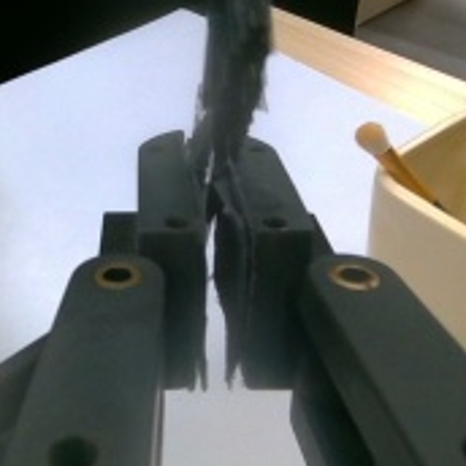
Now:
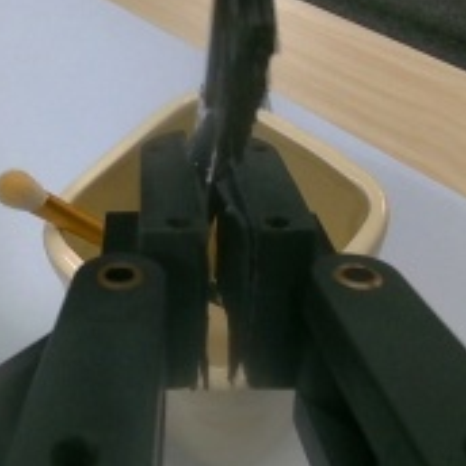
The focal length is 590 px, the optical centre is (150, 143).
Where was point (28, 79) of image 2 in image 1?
[279, 134]
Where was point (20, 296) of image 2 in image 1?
hidden
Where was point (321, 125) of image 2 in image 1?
out of view
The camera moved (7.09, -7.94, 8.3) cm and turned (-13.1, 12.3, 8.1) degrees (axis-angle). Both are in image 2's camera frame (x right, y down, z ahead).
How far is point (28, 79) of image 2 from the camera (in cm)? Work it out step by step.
Match in image 1: (279, 134)
Lens distortion: small
Without the rotation = (279, 134) rotated by (13.1, -12.3, -8.1) degrees = (140, -12)
Disparity in x = 140 - 28 = 112 px
Pixels from centre = 140 - 150 = -10 px
Depth = (focal length * move right - pixels from centre * move ahead) / disparity = (590 * 7.09 - (-10) * 8.3) / 112 = (4183.1 - (-83)) / 112 = 4266.1 / 112 = 38.1 cm
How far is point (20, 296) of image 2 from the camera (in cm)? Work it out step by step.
Match in image 1: hidden, so can't triangulate
Estimated depth ~ 28.3 cm
